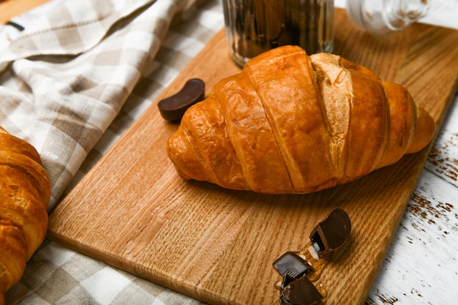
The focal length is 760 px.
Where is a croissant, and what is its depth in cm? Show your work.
Pixel: (296, 125)
Endpoints: (167, 142), (426, 112)
Apparent size = sqrt((426 - 167)**2 + (142 - 112)**2) = 261 px
Physical size ~ 14.8 cm
Depth = focal length * physical size / apparent size = 760 * 14.8 / 261 = 43.1 cm
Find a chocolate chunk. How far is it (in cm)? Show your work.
Pixel: (331, 232)
Endpoints: (317, 250), (346, 213)
Apparent size = sqrt((346 - 317)**2 + (250 - 213)**2) = 47 px
Physical size ~ 2.6 cm
Depth = focal length * physical size / apparent size = 760 * 2.6 / 47 = 42.0 cm
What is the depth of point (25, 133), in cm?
51.3
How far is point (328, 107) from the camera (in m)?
0.43
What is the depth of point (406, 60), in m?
0.54
